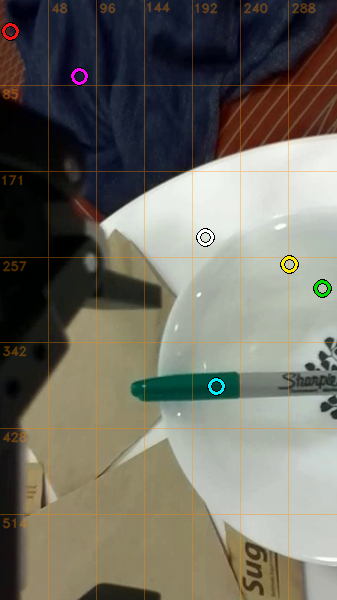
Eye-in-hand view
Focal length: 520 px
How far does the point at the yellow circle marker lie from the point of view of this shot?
24.8 cm
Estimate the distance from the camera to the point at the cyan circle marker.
23.9 cm
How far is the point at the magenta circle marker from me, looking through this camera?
68.0 cm
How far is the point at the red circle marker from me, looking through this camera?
74.8 cm
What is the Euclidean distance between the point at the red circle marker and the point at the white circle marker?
58.2 cm
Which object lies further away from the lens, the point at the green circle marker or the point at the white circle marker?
the point at the white circle marker
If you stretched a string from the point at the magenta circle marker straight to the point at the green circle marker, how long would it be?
53.2 cm
